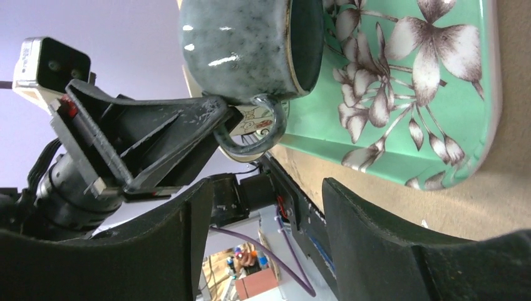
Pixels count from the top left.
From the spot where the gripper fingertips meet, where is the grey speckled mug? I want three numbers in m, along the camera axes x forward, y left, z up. (0.004, 0.009, 0.079)
